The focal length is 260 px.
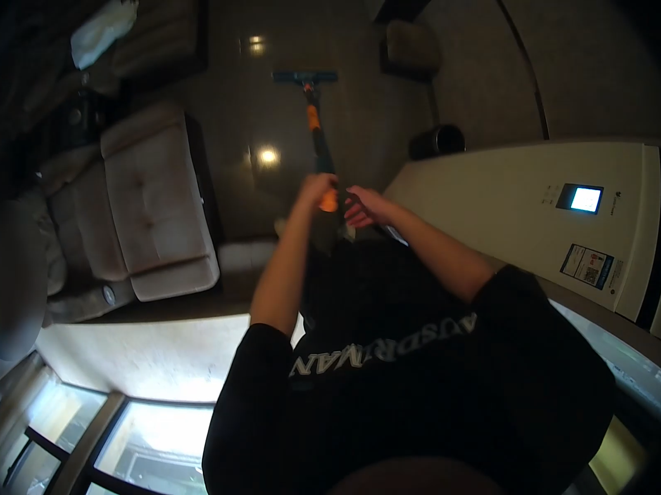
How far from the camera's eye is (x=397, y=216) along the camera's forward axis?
48.8cm

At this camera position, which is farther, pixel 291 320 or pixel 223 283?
pixel 223 283

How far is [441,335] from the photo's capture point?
0.824 ft

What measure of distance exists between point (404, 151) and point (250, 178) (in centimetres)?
92.9

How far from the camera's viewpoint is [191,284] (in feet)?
3.30

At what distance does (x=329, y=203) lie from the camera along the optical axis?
528mm

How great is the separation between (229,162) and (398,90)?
109.8 centimetres

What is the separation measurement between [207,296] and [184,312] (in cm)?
15.0

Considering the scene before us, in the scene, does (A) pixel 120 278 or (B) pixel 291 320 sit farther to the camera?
(A) pixel 120 278

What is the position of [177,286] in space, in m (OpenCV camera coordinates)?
(-0.691, 0.178, 0.996)

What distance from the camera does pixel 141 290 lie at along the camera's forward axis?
959 mm

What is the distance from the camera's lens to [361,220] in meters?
0.61

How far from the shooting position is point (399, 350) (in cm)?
26.9

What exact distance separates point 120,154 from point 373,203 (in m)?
1.14

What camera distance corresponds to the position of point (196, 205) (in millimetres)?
970

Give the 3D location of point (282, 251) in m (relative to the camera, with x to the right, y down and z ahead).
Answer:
(-0.084, 0.007, 0.439)

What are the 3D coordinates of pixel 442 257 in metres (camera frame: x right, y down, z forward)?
(0.184, 0.015, 0.392)

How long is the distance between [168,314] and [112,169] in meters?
0.76

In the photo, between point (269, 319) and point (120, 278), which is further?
point (120, 278)

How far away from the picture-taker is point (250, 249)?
1170mm

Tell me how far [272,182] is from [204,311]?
86.7 cm
